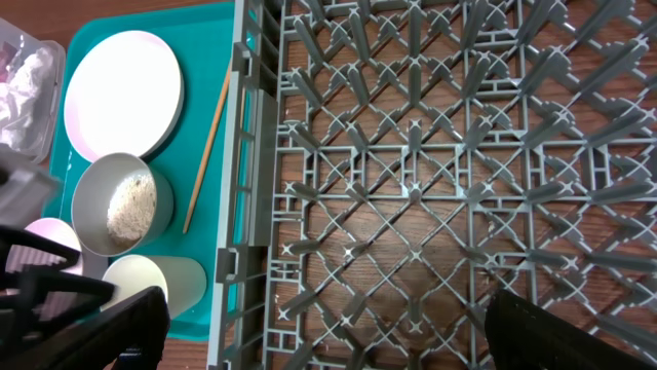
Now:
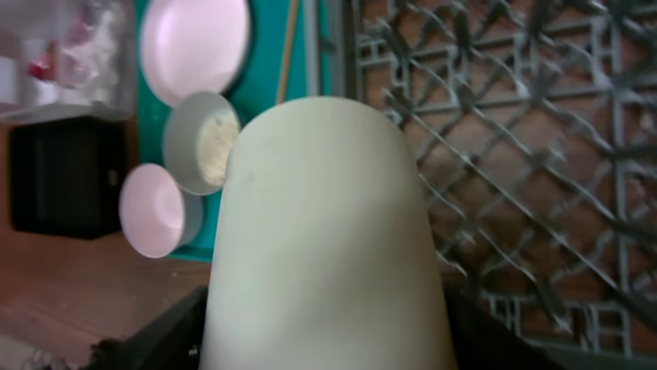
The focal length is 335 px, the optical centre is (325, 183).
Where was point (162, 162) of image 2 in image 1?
[69, 219]
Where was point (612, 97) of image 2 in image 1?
[466, 205]
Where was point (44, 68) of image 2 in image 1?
out of view
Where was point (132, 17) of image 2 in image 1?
[62, 65]
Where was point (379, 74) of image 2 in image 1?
[293, 160]
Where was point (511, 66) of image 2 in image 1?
[398, 170]
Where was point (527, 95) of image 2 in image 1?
[408, 194]
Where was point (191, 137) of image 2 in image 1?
[105, 193]
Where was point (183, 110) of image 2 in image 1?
[97, 169]
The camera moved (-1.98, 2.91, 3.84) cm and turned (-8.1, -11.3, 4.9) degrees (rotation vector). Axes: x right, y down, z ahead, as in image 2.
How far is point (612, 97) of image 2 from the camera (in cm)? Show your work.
Match in image 1: (466, 205)
Lens distortion: small
Corrected for the turn = (466, 205) rotated by (8.1, 11.3, -4.9) degrees = (552, 141)
Shift in x = 552 - 612 = -60 px
Pixels from centre = 552 - 325 = 227 px
Depth = (focal length * move right - pixels from centre * move ahead) / shift = (335 * (-1.98) - 227 * 3.84) / (-60) = (-663.3 - 871.68) / (-60) = -1534.98 / (-60) = 25.6 cm
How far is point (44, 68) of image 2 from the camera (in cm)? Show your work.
Match in image 1: out of view, so can't triangulate
Depth ~ 47.4 cm
